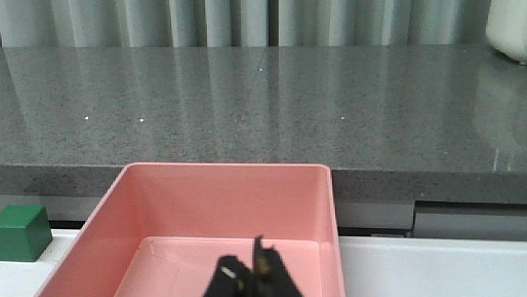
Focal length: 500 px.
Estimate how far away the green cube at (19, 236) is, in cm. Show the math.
Real size: about 6.6 cm
Opposite edges: (19, 205), (19, 260)
Apparent size = 260 - 205 = 55 px
Depth = focal length * real size / apparent size = 500 * 6.6 / 55 = 60.0 cm
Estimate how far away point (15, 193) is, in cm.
64.8
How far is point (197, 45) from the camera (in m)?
1.23
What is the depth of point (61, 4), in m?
1.23
